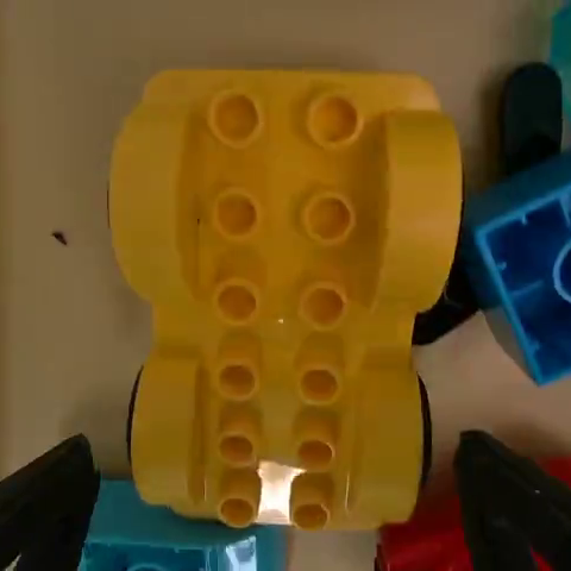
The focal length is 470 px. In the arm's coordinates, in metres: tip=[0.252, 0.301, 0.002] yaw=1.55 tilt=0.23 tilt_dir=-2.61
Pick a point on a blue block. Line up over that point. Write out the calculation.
Blue block: at (566, 256)
Where the gripper would land: (279, 445)
Error right in the picture ≈ 0.052 m
Error up in the picture ≈ 0.042 m
Picture right, in the arm's axes = (cos(yaw), sin(yaw)) = (cos(1.55), sin(1.55)) = (0.021, 1.000)
Picture up, in the arm's axes = (-sin(yaw), cos(yaw)) = (-1.000, 0.021)
Move = error right * picture right + error up * picture up = 0.052 * (0.021, 1.000) + 0.042 * (-1.000, 0.021) = (-0.041, 0.053) m
Target = tip + move = (0.252, 0.301) + (-0.041, 0.053) = (0.211, 0.354) m
Length of the move = sqrt((-0.041)^2 + 0.053^2) = 0.067 m
Lined up to begin with (within 0.02 m)? 0.067 >= 0.02, so no
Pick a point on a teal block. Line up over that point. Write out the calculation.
Teal block: at (156, 534)
Where the gripper would land: (279, 445)
Error right in the picture ≈ -0.029 m
Error up in the picture ≈ -0.026 m
Picture right, in the arm's axes = (cos(yaw), sin(yaw)) = (cos(1.55), sin(1.55)) = (0.021, 1.000)
Picture up, in the arm's axes = (-sin(yaw), cos(yaw)) = (-1.000, 0.021)
Move = error right * picture right + error up * picture up = -0.029 * (0.021, 1.000) + (-0.026) * (-1.000, 0.021) = (0.025, -0.030) m
Target = tip + move = (0.252, 0.301) + (0.025, -0.030) = (0.277, 0.271) m
Length of the move = sqrt(0.025^2 + (-0.030)^2) = 0.039 m
Lined up to begin with (within 0.02 m)? 0.039 >= 0.02, so no
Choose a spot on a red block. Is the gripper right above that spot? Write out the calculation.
Red block: at (443, 522)
Where the gripper would land: (279, 445)
Error right in the picture ≈ 0.040 m
Error up in the picture ≈ -0.026 m
Picture right, in the arm's axes = (cos(yaw), sin(yaw)) = (cos(1.55), sin(1.55)) = (0.021, 1.000)
Picture up, in the arm's axes = (-sin(yaw), cos(yaw)) = (-1.000, 0.021)
Move = error right * picture right + error up * picture up = 0.040 * (0.021, 1.000) + (-0.026) * (-1.000, 0.021) = (0.027, 0.039) m
Target = tip + move = (0.252, 0.301) + (0.027, 0.039) = (0.279, 0.340) m
Length of the move = sqrt(0.027^2 + 0.039^2) = 0.047 m
Lined up (within 0.02 m)? 0.047 >= 0.02, so no
